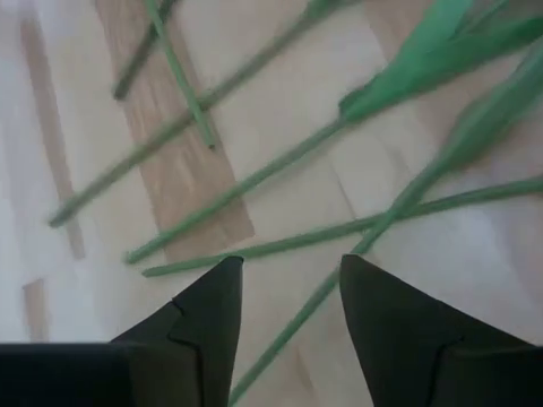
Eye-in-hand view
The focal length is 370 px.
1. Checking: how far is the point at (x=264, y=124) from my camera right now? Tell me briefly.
Looks like 179 millimetres.
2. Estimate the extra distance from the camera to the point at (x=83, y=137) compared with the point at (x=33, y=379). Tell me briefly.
Roughly 171 millimetres.
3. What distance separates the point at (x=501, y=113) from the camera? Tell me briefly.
Maybe 132 millimetres.
